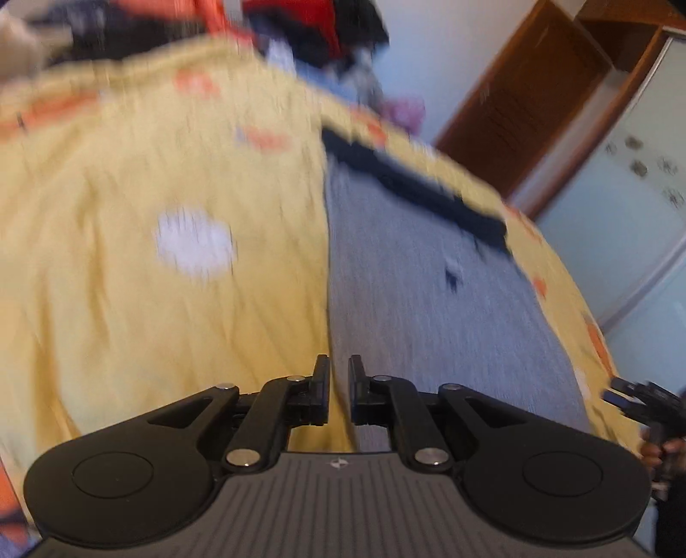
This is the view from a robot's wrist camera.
Query: Which one's further back, the yellow bedsheet at (128, 300) or pixel (144, 215)? Reply in plain English.
Result: From the camera's viewpoint, the farther of the yellow bedsheet at (128, 300) and pixel (144, 215) is pixel (144, 215).
Query: Point to a grey garment.
Result: (428, 300)
Query: how far away is pixel (178, 376) from pixel (197, 322)
Reply in plain English.
Result: The actual distance between pixel (197, 322) and pixel (178, 376) is close to 41 millimetres.
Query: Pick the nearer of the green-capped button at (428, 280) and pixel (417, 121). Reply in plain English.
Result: This photo doesn't show any green-capped button.
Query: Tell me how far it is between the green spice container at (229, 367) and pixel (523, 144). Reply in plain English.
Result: This photo doesn't show any green spice container.
Query: depth from camera for pixel (588, 228)
Reply in plain English.
Result: The estimated depth of pixel (588, 228) from the camera is 1188 millimetres.
